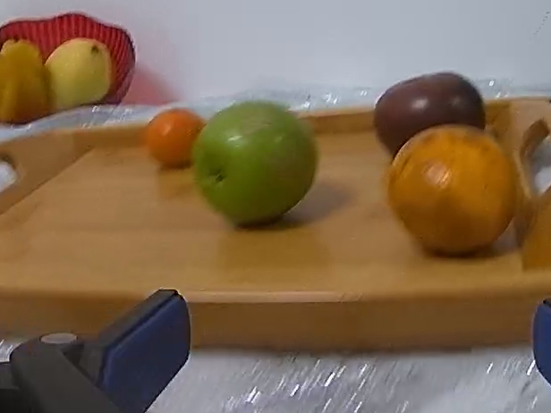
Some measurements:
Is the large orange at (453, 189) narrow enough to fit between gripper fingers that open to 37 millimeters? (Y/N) N
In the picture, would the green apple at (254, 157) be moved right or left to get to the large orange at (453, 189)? right
